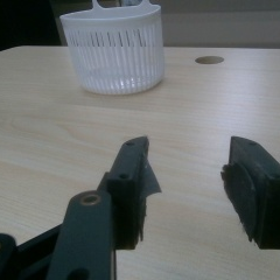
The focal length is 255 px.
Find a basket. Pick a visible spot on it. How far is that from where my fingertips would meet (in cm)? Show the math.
Where the fingertips would meet: pixel (185, 154), depth: about 11.2 cm
Basket: pixel (117, 49), depth: about 29.8 cm
Forward = object depth - fingertip depth = 29.8 - 11.2 = 18.6 cm
Right of the fingertips: about -6.5 cm
Down from the fingertips: about -11.3 cm
Distance = sqrt(forward^2 + right^2 + down^2) = sqrt(18.6^2 + (-6.5)^2 + (-11.3)^2) = 22.7 cm
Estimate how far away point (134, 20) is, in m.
0.276
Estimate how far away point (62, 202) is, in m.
0.185
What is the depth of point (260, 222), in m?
0.075
